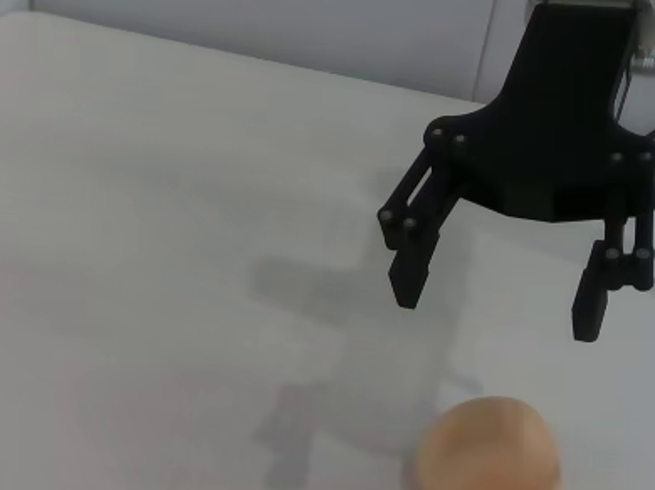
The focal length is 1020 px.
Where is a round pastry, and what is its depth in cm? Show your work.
Location: (492, 467)
Endpoints: (410, 469), (560, 469)
Apparent size = 560 − 410 = 150 px
True size ≈ 6.4 cm
Depth = focal length × true size / apparent size = 1020 × 6.4 / 150 = 43.5 cm
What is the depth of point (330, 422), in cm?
46.1
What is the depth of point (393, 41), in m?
0.862
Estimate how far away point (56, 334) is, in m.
0.481
